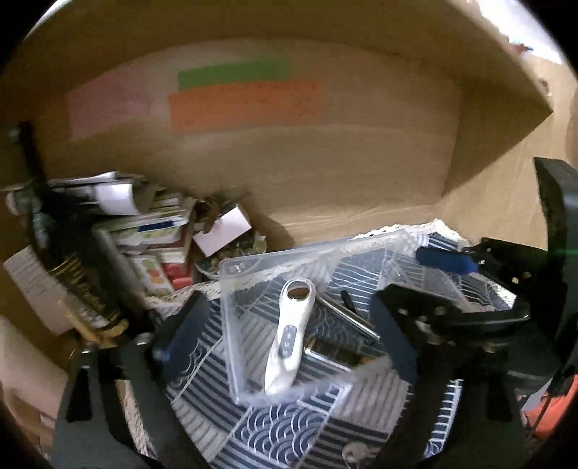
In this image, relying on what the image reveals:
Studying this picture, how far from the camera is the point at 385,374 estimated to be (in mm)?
198

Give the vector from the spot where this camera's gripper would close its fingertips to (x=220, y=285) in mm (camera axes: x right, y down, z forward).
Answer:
(-70, 19, 87)

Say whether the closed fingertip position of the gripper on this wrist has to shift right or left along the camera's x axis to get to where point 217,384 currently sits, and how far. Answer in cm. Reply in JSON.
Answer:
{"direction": "left", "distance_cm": 7.6}

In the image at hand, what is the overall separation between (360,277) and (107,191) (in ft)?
1.123

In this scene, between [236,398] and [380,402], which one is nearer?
[236,398]

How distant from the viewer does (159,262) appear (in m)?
0.231

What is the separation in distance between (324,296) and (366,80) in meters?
0.322

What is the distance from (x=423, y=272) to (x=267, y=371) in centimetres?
29.0

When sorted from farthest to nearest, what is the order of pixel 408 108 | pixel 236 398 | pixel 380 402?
pixel 408 108, pixel 380 402, pixel 236 398

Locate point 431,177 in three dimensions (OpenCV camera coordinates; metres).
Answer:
(0.302, -0.118, 0.391)

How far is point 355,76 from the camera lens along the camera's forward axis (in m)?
0.254

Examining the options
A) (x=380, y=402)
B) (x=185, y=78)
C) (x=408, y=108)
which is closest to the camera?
(x=380, y=402)

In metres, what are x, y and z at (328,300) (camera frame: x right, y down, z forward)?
(0.052, 0.088, 0.279)

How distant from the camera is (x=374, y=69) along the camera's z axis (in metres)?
0.249

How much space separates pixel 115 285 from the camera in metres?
0.186

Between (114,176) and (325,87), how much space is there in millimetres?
281

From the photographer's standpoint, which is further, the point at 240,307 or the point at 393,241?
the point at 393,241

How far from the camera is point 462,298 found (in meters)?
0.191

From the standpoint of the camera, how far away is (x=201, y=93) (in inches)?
9.02

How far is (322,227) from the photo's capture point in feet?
1.323

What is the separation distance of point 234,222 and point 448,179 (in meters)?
0.454

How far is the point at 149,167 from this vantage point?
263 millimetres

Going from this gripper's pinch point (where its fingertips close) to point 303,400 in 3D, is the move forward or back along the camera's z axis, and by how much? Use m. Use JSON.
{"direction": "forward", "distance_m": 0.049}

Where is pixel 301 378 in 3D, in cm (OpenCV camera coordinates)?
(1.3, 15.5, 20.1)

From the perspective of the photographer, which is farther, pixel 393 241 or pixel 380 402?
pixel 393 241

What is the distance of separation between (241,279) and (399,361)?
0.768 ft

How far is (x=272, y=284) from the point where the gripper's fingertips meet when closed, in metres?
0.177
